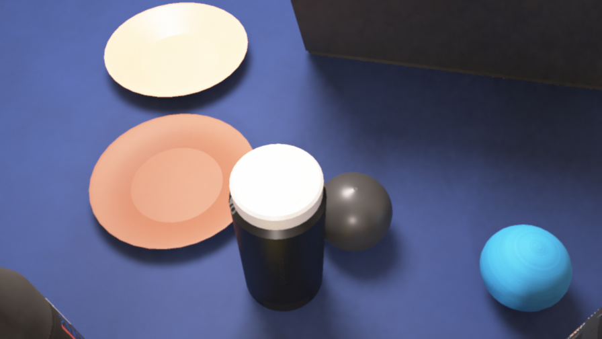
Query: Is the ball @ x=525, y=268 less than 90 cm out from the lens?
Result: yes
Query: What's the camera-distance offset of the spot at x=443, y=60 beyond the jar @ x=279, y=224? Roughly is fine. Answer in a sentence.
Result: From the camera, the spot at x=443, y=60 is more distant than the jar @ x=279, y=224 by 25 cm.
Query: Report the depth value at the plate @ x=175, y=49. Roughly is fine. Answer in a sentence.
Result: The z-distance from the camera to the plate @ x=175, y=49 is 62 cm.
Query: Between the ball @ x=525, y=268 and the jar @ x=279, y=224, what's the distance? Roughly is fine. Answer in a sentence.
Result: A string stretched from the ball @ x=525, y=268 to the jar @ x=279, y=224 would measure 19 cm.
Query: the spot at x=485, y=68 vs the spot at x=142, y=197, which is further away
Answer in a sentence.
Result: Of the spot at x=485, y=68 and the spot at x=142, y=197, the more distant from the viewpoint is the spot at x=485, y=68.
Query: how far away is the laptop @ x=463, y=36 from the camera in this shot
Roughly is fine. Answer in a sentence.
Result: The distance between the lens and the laptop @ x=463, y=36 is 50 cm.
Query: distance from camera to the spot at x=476, y=262? Roughly is fine. Answer in a sentence.
Result: The range from the camera to the spot at x=476, y=262 is 46 cm.
Query: Which one is closer up, the spot at x=268, y=71 or the spot at x=240, y=135? Answer in a sentence.
Result: Looking at the spot at x=268, y=71 and the spot at x=240, y=135, the camera sits closer to the spot at x=240, y=135.
